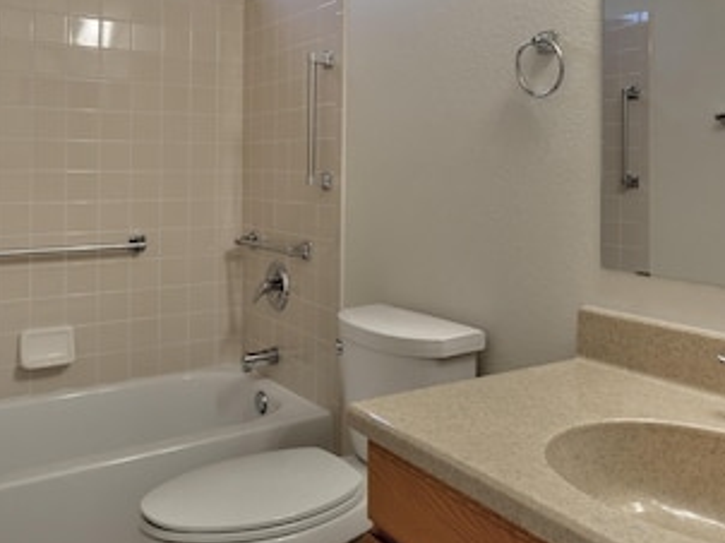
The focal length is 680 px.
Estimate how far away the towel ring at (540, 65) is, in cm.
148.2
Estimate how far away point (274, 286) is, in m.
2.572
